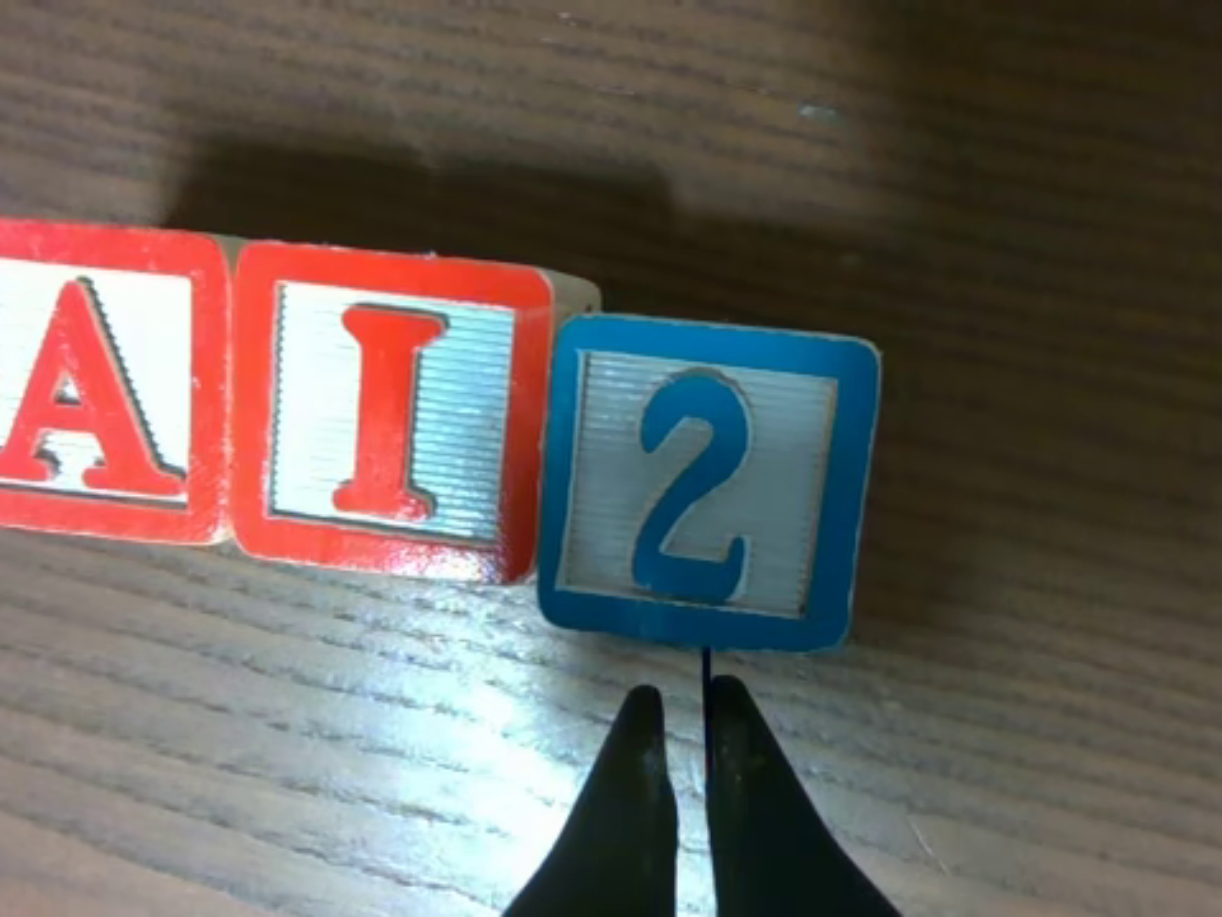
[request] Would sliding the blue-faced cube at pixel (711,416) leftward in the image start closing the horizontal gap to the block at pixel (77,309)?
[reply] yes
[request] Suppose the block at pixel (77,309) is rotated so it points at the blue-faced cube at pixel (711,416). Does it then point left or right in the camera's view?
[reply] right
